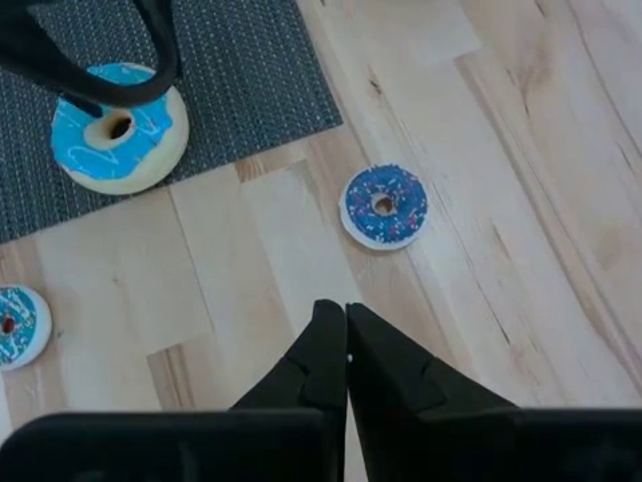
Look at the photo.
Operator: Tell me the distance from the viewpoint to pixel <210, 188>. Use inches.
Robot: 10.7 inches
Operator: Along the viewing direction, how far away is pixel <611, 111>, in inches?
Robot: 10.5 inches
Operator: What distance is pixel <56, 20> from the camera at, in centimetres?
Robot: 30.4 centimetres
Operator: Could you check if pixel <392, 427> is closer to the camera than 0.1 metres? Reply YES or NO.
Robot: YES
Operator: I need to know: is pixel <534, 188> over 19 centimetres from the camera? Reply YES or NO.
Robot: YES
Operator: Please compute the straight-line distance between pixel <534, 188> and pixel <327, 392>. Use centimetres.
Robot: 23.9 centimetres
